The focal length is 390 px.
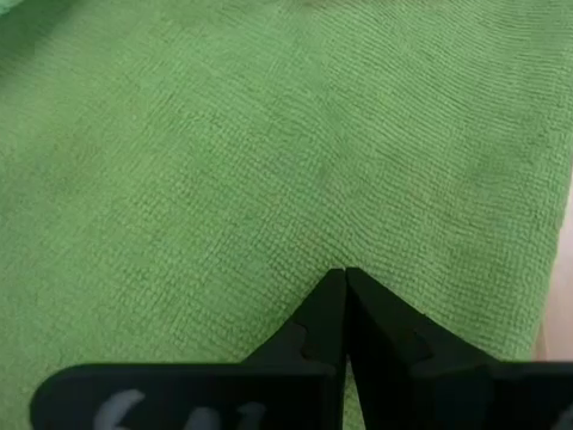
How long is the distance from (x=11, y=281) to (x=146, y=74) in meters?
0.07

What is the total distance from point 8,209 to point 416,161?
0.387 ft

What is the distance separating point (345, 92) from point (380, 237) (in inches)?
1.92

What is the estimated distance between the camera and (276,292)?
10.6cm

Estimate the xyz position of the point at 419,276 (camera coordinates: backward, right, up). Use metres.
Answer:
(-0.111, 0.039, -0.018)

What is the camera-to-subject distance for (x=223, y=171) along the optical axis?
0.11m

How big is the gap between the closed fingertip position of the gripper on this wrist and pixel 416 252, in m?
0.03

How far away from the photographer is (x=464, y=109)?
13.2 centimetres

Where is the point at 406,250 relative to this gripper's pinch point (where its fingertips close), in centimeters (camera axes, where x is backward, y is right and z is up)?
(-0.5, 2.0, 1.0)

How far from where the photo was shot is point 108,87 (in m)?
0.12

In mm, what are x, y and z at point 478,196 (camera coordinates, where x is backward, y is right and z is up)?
(-120, 61, 6)

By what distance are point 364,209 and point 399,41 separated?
0.07m

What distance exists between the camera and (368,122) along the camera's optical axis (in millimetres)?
124

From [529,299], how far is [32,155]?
0.15 m

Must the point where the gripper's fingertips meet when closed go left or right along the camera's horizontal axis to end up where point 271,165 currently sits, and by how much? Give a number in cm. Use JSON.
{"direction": "left", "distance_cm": 2.0}

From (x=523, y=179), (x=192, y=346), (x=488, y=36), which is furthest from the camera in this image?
(x=488, y=36)

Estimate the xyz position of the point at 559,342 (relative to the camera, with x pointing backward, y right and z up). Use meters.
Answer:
(-0.113, 0.083, -0.039)

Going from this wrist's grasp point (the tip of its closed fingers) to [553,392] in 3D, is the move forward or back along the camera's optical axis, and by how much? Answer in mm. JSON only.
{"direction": "back", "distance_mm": 75}

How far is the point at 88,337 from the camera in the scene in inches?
3.88

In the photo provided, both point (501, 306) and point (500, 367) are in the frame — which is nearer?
point (500, 367)

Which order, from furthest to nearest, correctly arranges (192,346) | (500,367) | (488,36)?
(488,36), (192,346), (500,367)

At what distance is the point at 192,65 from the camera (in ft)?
0.40

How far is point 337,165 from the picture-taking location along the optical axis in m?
0.12

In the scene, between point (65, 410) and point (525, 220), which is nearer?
point (65, 410)

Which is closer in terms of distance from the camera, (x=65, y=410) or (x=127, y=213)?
(x=65, y=410)

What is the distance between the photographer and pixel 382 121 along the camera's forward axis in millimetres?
125

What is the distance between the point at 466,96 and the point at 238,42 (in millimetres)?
80
